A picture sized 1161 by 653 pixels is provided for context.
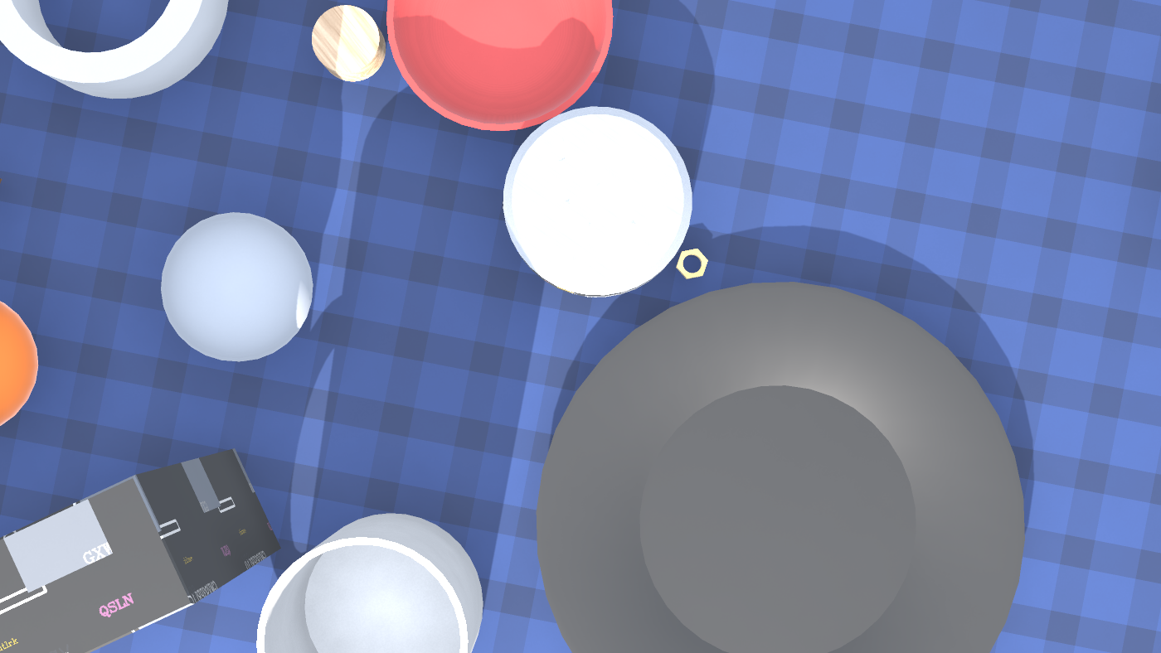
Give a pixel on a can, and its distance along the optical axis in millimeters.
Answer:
(597, 201), 796 millimeters

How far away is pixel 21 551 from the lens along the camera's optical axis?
64.2 centimetres

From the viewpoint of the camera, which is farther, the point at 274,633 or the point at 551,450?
the point at 551,450

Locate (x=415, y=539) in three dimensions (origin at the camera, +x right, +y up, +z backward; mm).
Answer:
(-70, -90, -754)

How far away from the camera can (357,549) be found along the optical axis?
32.47 inches

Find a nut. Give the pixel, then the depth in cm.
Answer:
[692,253], 82.4 cm

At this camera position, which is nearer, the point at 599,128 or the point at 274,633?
the point at 274,633

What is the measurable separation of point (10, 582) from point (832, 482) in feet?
1.22

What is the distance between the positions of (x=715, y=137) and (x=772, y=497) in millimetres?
169

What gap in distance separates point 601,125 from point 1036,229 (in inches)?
8.29

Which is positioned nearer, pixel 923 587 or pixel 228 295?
pixel 228 295

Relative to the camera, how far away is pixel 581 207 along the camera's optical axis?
796 millimetres

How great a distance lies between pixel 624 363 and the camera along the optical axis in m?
0.82

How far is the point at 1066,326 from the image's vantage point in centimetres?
83.0

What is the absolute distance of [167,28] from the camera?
0.79 metres

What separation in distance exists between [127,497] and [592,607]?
9.89 inches

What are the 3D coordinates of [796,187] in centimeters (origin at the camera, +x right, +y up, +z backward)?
(10.1, 6.5, -83.1)

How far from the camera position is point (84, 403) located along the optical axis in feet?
2.72

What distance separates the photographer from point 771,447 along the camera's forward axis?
0.82 m
